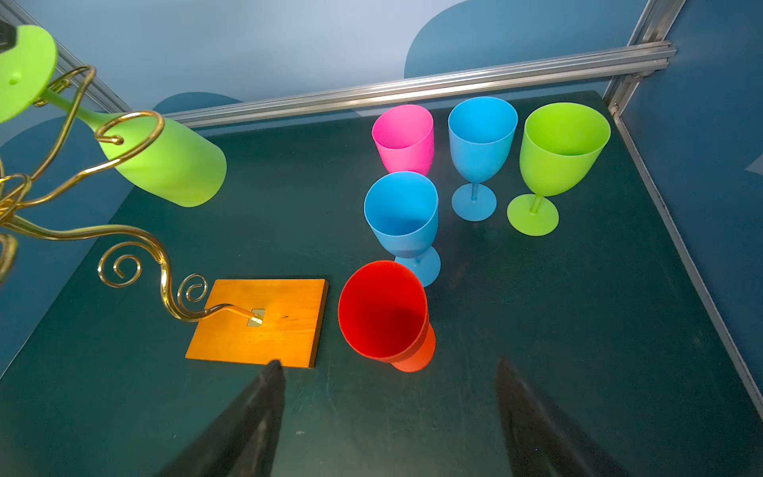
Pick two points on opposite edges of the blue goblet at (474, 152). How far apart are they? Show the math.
Real size ≈ 18.2 cm
Endpoints: (458, 215), (489, 96)
Size in the image = √((489 - 458)² + (215 - 96)²) = 123 px
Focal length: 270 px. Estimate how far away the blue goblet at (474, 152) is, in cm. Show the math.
Distance from the camera = focal length · real size / size in the image = 270 · 18.2 / 123 = 40.0 cm
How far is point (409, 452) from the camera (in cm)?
31.6
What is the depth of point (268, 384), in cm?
8.0
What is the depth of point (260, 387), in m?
0.076
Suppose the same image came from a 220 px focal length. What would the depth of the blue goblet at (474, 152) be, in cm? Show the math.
Distance from the camera = focal length · real size / size in the image = 220 · 18.2 / 123 = 32.6 cm
